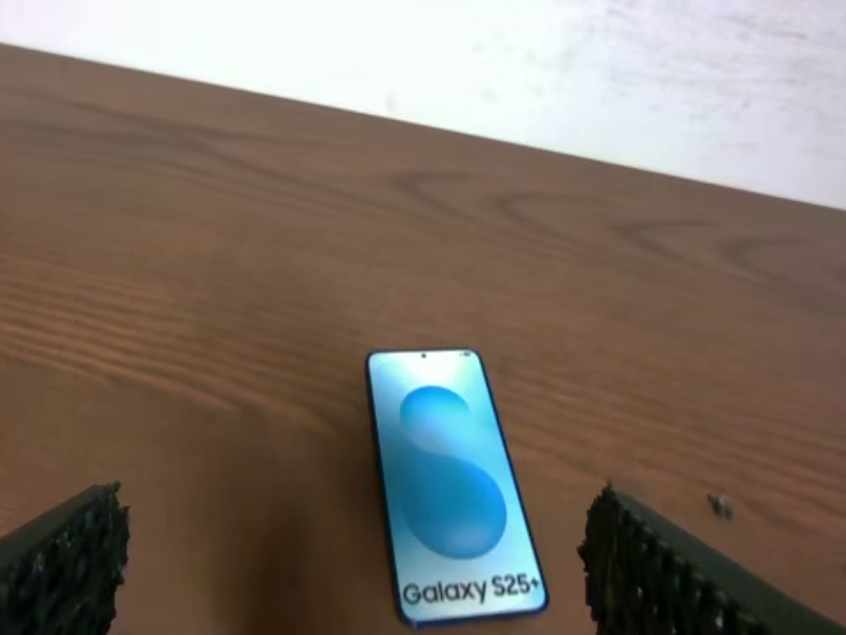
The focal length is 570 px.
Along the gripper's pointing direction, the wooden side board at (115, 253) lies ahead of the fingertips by 31.2cm.
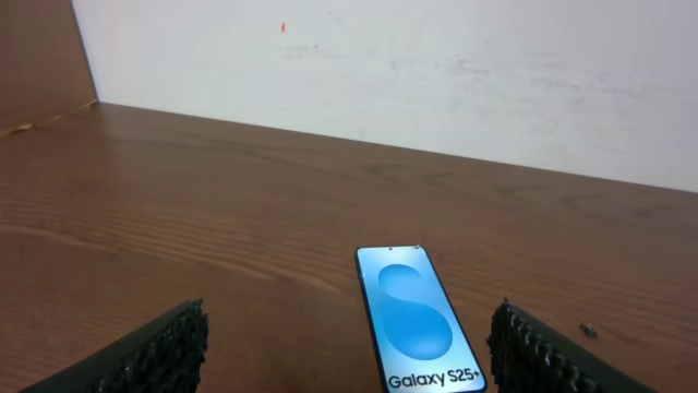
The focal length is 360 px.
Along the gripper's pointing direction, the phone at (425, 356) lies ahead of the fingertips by 11.5cm.
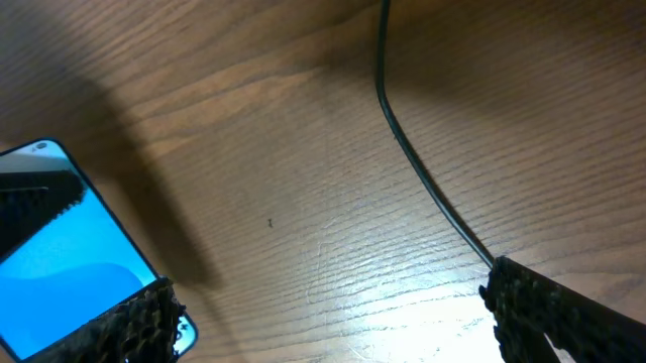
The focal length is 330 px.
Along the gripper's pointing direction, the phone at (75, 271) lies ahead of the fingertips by 8.1cm.
